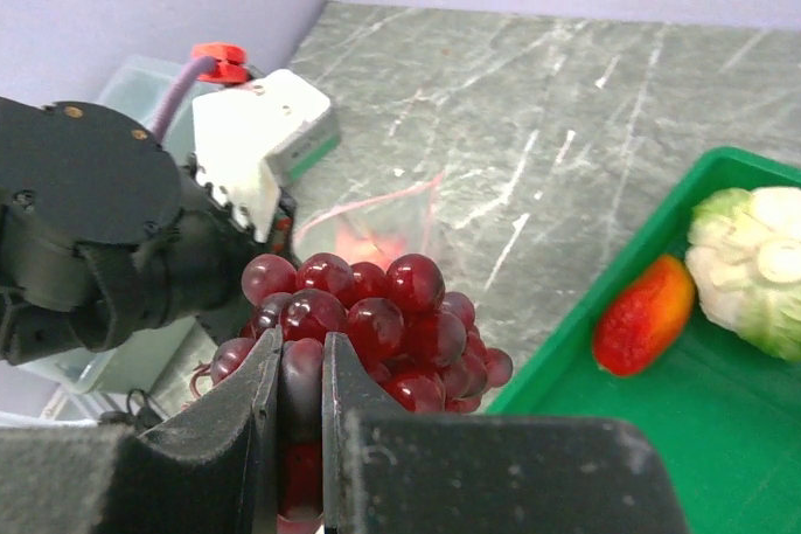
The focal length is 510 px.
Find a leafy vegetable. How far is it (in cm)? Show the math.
Pixel: (752, 233)
Edges: (750, 192), (750, 342)
Size in pixels = 342 − 192 = 150 px
Physical size ≈ 11.8 cm
Depth = focal length × physical size ÷ size in pixels = 510 × 11.8 ÷ 150 = 40.1 cm
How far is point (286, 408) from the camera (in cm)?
11.5
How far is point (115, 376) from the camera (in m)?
0.65
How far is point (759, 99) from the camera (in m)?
0.49
